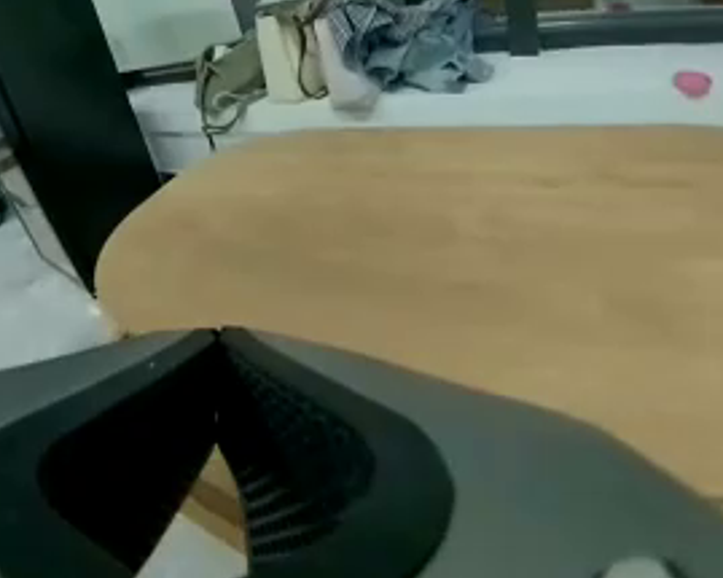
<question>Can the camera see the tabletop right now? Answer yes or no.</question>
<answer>yes</answer>
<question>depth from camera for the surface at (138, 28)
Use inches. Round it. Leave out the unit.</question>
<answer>46</answer>
